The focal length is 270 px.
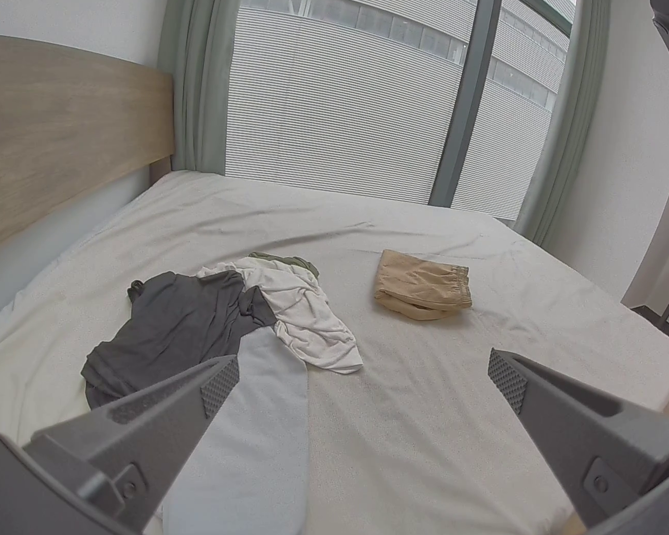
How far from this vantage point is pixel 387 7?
101.3 centimetres

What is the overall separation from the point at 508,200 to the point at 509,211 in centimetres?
9.8

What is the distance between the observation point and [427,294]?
0.600 m

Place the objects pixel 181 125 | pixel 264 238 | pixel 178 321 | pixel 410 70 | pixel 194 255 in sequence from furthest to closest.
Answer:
pixel 410 70
pixel 181 125
pixel 264 238
pixel 194 255
pixel 178 321

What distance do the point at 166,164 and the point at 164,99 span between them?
0.314m

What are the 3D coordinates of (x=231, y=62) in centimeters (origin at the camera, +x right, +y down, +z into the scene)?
(-50.9, -93.4, 98.4)

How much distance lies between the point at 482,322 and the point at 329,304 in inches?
14.85

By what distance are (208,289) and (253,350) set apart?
164 millimetres

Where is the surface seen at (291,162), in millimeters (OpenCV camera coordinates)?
(-243, -572, 1388)

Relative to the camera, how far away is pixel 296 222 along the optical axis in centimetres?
91.1

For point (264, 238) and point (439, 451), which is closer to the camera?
point (439, 451)

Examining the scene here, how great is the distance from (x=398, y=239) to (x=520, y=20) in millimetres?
1768

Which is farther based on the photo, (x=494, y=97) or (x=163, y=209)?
(x=494, y=97)

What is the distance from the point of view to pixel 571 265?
159.8 cm

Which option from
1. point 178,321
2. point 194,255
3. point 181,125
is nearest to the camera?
point 178,321

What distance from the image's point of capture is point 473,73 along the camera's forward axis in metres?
1.192

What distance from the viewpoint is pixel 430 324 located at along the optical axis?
581 millimetres

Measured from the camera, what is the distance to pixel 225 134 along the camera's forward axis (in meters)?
1.166

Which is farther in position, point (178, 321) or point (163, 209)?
point (163, 209)

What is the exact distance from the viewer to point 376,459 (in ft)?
1.037

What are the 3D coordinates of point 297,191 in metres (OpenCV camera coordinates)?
(-0.179, -0.361, 1.237)

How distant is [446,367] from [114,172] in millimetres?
1068

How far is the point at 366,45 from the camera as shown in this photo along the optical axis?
1123 millimetres
